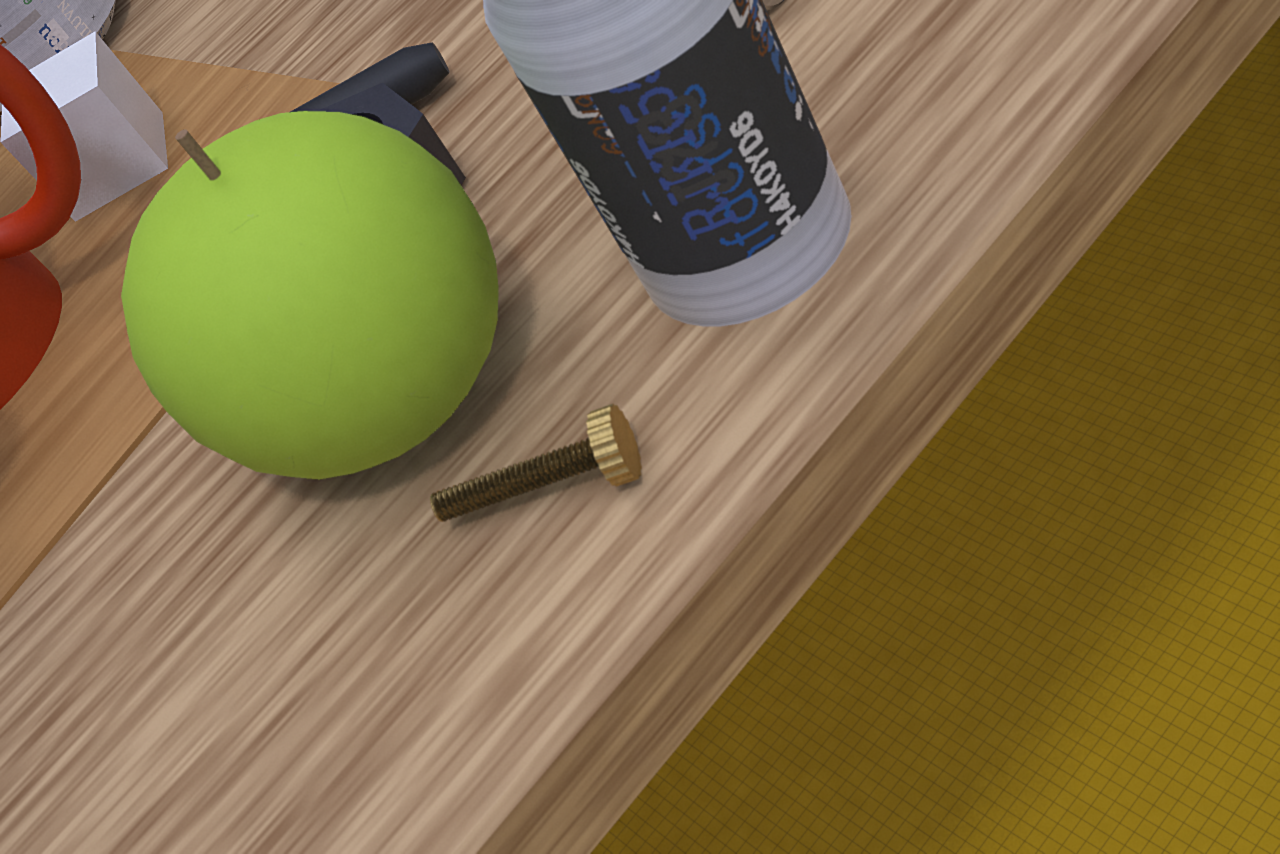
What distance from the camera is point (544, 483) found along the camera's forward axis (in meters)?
0.286

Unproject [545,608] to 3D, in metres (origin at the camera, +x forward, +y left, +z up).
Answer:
(0.276, 0.017, -0.032)

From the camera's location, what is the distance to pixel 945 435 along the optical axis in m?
1.218

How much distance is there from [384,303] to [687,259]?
0.056 m

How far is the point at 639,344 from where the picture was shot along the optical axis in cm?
30.8

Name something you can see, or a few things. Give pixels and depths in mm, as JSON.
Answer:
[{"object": "cube", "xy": [97, 123], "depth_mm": 411}]

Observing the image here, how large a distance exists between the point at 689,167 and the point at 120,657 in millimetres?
151

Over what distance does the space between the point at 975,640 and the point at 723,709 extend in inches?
7.48

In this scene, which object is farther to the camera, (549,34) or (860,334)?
(860,334)

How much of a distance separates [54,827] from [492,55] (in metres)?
0.211

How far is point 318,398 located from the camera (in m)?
0.276

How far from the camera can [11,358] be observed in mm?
384

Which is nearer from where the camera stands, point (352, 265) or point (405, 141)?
point (352, 265)

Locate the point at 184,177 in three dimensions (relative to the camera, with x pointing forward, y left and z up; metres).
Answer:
(0.288, 0.084, 0.046)

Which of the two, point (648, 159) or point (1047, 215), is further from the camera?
point (1047, 215)

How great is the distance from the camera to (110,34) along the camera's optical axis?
0.497 m

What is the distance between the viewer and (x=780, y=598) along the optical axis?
0.284 m

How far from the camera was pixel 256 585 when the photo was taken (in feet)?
1.018
